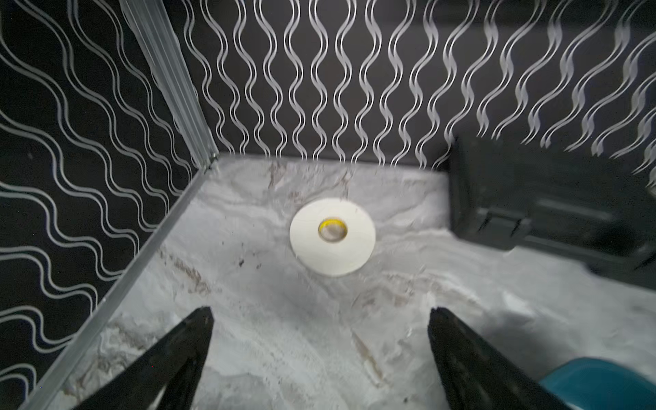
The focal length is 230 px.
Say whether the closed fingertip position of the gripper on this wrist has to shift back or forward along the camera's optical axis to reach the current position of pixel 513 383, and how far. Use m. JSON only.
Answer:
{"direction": "back", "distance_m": 0.034}

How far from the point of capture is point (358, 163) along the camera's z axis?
434 millimetres

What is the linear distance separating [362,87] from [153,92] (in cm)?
32.6

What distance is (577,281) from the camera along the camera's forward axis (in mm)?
271

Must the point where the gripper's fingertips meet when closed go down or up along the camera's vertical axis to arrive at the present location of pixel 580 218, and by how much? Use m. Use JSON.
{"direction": "up", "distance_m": 0.025}

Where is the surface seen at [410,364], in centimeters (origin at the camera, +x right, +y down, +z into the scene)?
(8.5, 15.4, 22.2)

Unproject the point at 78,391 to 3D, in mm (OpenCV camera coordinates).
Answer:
(-237, 180, 222)

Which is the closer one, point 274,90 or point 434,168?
point 274,90

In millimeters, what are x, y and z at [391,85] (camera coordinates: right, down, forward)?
(115, -171, 386)

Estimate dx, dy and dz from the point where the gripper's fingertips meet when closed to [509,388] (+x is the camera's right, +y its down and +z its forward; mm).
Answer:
(48, -3, -36)

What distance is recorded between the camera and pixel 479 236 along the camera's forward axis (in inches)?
11.97

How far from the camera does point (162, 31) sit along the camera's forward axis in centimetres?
34.2

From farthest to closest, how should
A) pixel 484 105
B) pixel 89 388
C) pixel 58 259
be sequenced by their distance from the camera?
pixel 484 105, pixel 58 259, pixel 89 388

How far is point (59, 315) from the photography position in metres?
0.254

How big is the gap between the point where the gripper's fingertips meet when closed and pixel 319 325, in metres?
0.172

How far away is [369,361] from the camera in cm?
22.4

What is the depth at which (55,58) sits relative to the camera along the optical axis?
23.0cm

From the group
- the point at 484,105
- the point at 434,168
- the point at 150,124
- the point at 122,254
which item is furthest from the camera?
the point at 434,168

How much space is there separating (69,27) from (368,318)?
0.428m

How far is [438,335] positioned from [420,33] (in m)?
0.378

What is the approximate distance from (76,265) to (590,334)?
563 millimetres

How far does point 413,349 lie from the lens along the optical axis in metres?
0.230

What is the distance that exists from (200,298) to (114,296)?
0.400 ft

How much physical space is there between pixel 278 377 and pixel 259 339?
39 mm

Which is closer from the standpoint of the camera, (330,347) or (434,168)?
(330,347)

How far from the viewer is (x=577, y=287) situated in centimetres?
26.6

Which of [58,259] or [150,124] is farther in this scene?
[150,124]
